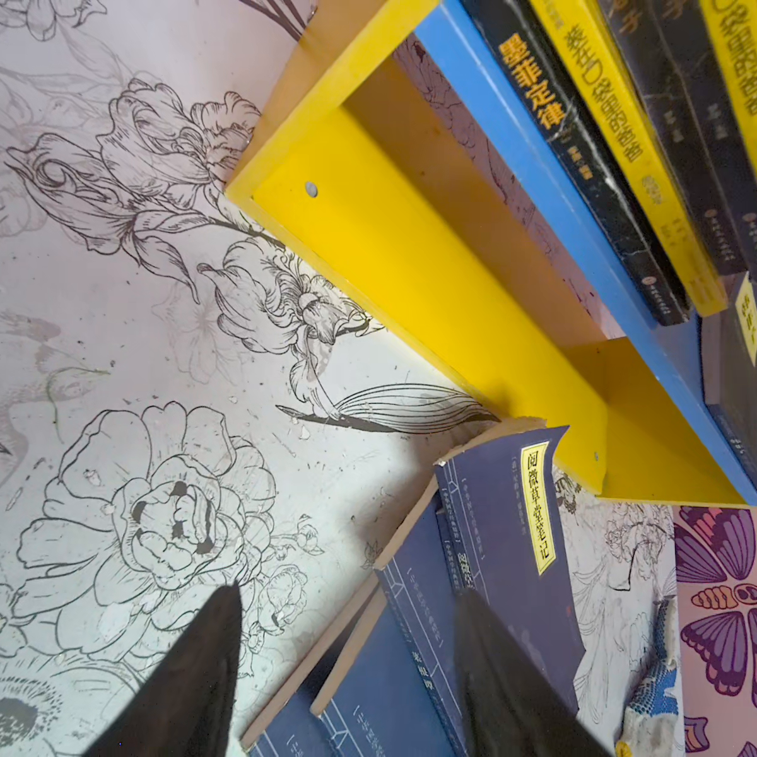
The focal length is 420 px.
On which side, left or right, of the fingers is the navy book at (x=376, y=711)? Right.
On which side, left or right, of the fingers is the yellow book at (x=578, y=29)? Right.
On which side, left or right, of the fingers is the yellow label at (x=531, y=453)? Right.
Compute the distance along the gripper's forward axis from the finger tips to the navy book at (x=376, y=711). 2.4 in.
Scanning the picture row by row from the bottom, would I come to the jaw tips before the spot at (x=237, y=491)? Yes.
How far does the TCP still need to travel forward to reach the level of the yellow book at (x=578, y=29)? 4.5 in.
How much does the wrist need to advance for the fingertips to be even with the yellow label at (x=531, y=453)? 7.8 in.
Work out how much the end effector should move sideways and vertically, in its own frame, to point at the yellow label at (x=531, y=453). Right 5.7 in, then down 4.3 in.
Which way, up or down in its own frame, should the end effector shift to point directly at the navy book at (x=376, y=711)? Down.
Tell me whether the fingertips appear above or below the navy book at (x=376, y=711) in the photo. Above.
